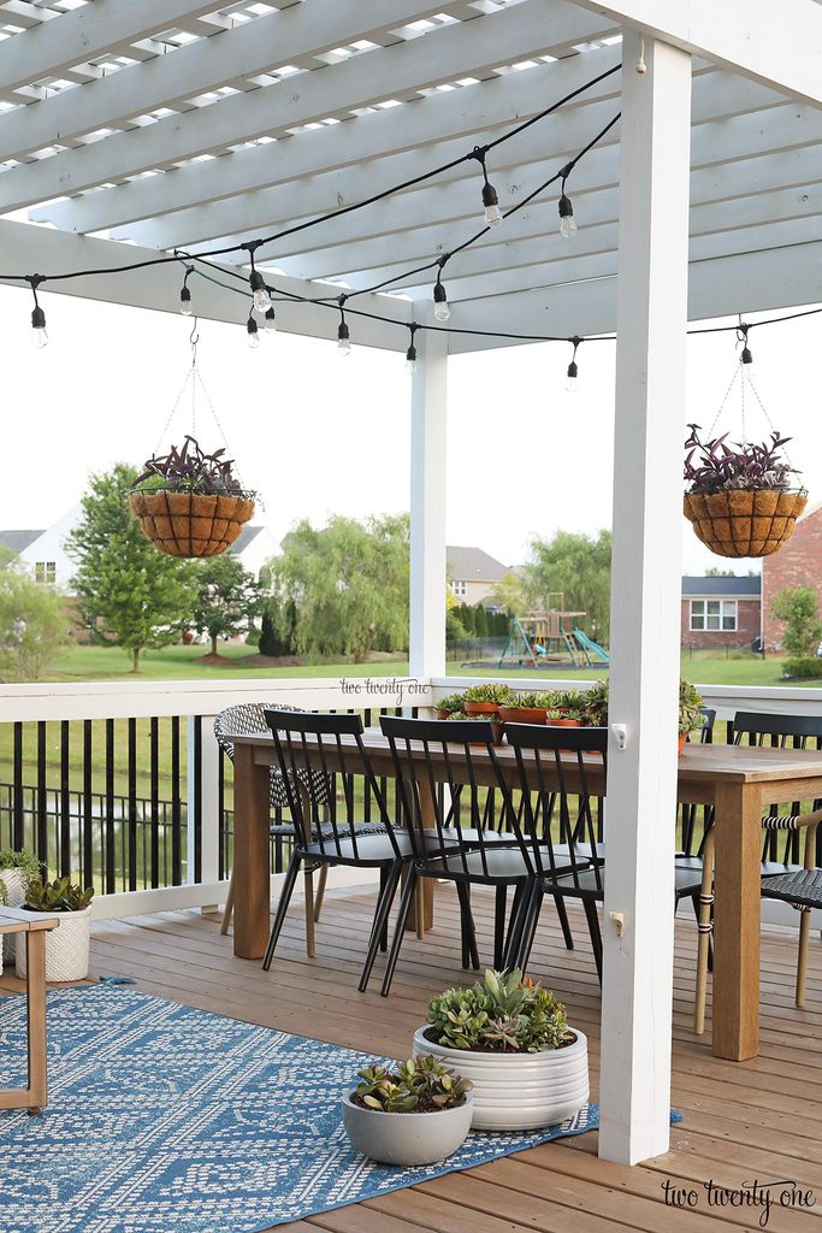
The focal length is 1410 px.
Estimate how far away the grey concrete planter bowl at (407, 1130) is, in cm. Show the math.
Opposite edges: (343, 1124), (471, 1124)
Real size ≈ 27.1 cm
Apparent size = 471 - 343 = 128 px
Depth = focal length * real size / apparent size = 1410 * 27.1 / 128 = 298.5 cm
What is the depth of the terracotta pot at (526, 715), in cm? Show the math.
Opposite edges: (500, 715), (547, 716)
Real size ≈ 16.1 cm
Apparent size = sqrt((547 - 500)^2 + (716 - 715)^2) = 47 px
Depth = focal length * real size / apparent size = 1410 * 16.1 / 47 = 483.0 cm
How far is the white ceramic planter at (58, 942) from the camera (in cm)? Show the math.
Opposite edges: (60, 912), (60, 984)
Real size ≈ 24.2 cm
Apparent size = 984 - 912 = 72 px
Depth = focal length * real size / apparent size = 1410 * 24.2 / 72 = 473.9 cm
